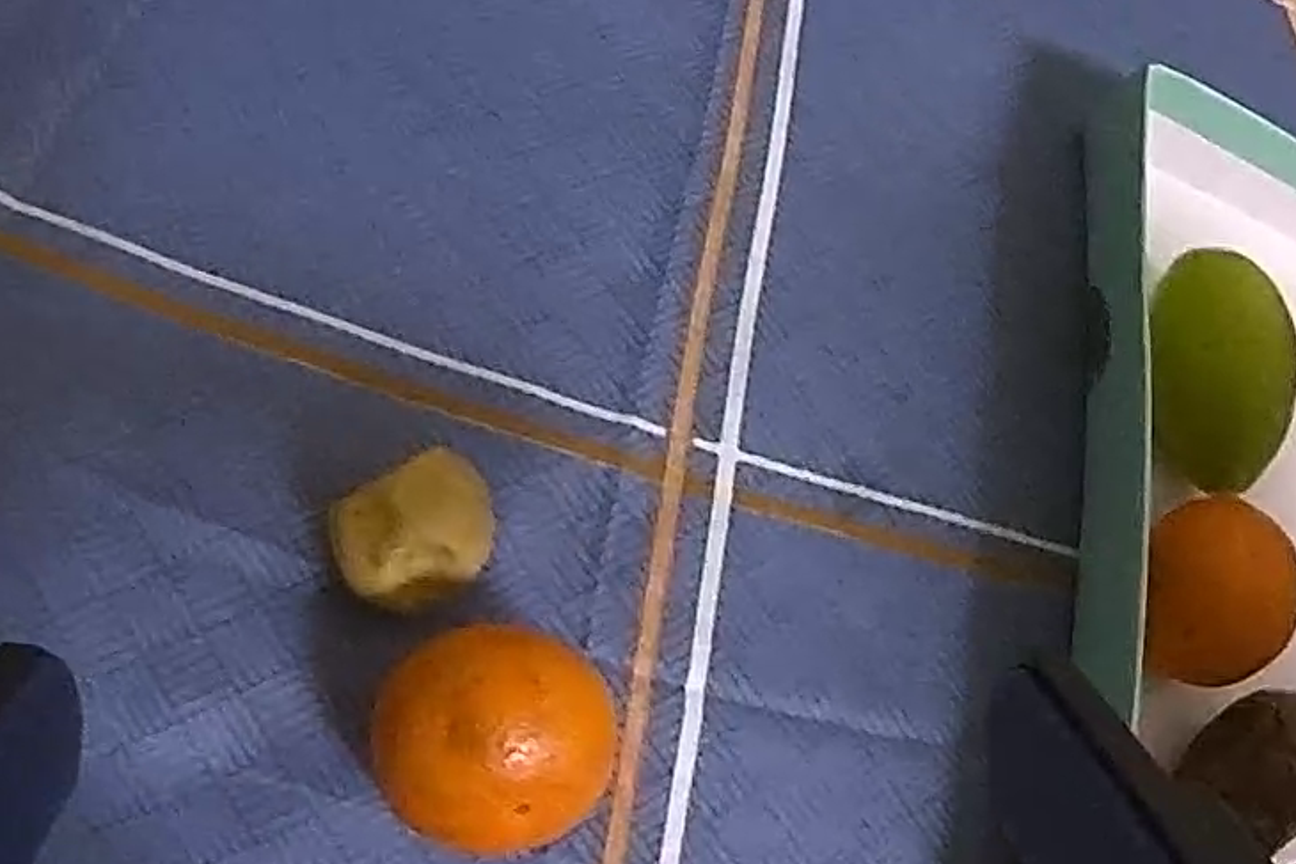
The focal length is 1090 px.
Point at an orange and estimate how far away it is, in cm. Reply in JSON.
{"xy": [494, 737], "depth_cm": 13.8}
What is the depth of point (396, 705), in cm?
14.2
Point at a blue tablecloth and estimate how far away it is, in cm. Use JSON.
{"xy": [181, 7], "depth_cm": 21.0}
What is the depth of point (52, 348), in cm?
17.6
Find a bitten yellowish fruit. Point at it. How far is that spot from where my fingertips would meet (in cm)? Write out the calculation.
Where the fingertips would meet: at (517, 613), depth ≈ 13.1 cm
Bitten yellowish fruit: at (414, 526), depth ≈ 15.9 cm
Forward = object depth - fingertip depth = 15.9 - 13.1 = 2.8 cm
Right of the fingertips ≈ -1.5 cm
Down from the fingertips ≈ -0.6 cm
Distance = √(forward² + right² + down²) = √(2.8² + (-1.5)² + (-0.6)²) = 3.2 cm
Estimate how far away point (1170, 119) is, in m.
0.235
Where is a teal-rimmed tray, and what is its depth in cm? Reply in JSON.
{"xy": [1105, 327], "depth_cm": 21.3}
